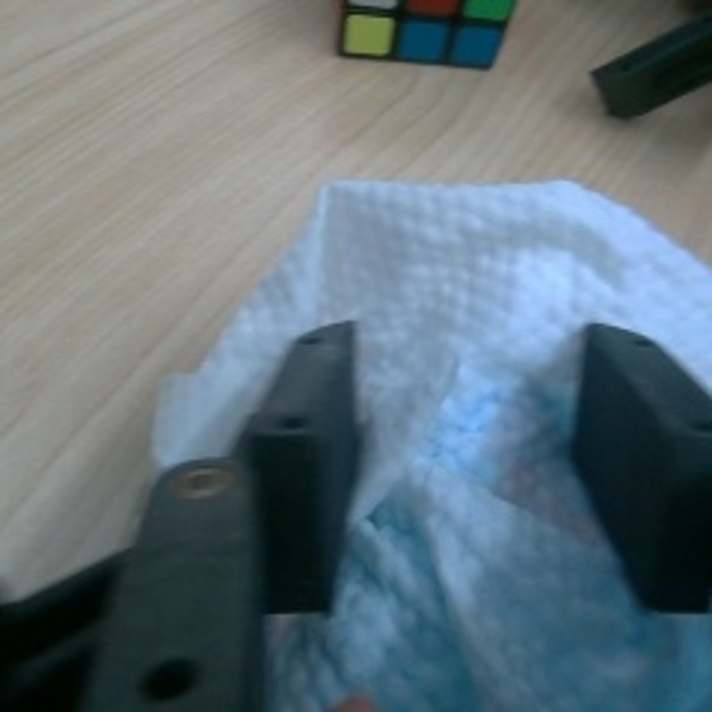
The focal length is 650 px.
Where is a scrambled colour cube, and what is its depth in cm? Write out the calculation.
Position in the image: (390, 40)
Edges: (342, 34), (502, 34)
Apparent size = 502 − 342 = 160 px
Actual size ≈ 5.4 cm
Distance = focal length × actual size / apparent size = 650 × 5.4 / 160 = 21.9 cm
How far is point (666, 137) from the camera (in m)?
0.232
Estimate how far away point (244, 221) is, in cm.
18.7
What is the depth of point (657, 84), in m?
0.212
